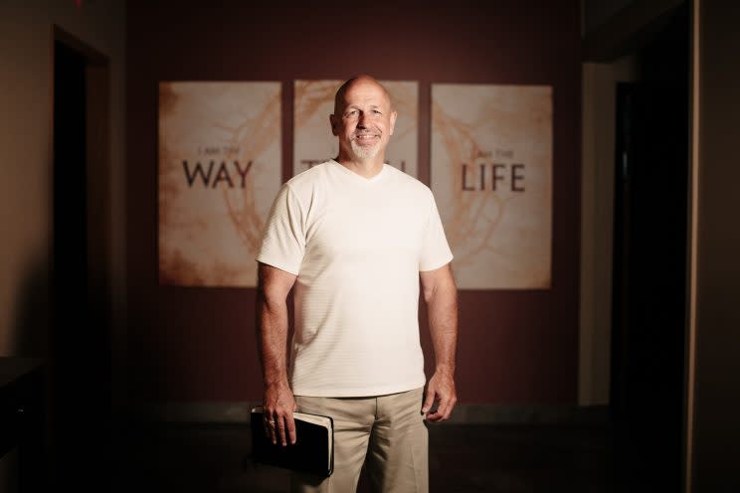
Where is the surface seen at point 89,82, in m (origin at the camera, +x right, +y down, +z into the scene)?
(-1.61, -0.94, 3.38)

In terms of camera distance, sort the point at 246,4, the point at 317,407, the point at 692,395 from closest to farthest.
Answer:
1. the point at 317,407
2. the point at 692,395
3. the point at 246,4

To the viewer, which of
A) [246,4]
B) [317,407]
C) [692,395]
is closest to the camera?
[317,407]

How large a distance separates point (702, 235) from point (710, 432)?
0.78 meters

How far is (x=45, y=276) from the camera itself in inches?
106

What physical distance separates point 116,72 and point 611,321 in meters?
3.36

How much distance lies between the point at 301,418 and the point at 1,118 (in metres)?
1.76

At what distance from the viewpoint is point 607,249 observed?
368cm

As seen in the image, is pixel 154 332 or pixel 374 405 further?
pixel 154 332

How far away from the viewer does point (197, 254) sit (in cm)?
361

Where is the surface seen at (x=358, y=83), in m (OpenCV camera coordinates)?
(-0.03, -0.47, 1.72)

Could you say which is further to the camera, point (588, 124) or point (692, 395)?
point (588, 124)

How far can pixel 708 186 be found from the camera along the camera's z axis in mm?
2324

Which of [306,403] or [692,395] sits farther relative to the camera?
[692,395]

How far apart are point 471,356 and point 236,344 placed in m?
1.46

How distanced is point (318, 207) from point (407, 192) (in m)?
0.28

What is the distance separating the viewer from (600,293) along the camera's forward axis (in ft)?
12.1

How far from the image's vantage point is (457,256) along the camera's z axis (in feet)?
11.9

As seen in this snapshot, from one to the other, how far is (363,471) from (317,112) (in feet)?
6.90

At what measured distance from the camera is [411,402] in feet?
5.68

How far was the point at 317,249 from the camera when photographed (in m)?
1.68

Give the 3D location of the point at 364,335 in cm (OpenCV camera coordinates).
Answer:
(-2, 25, 166)

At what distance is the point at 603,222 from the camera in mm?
3678
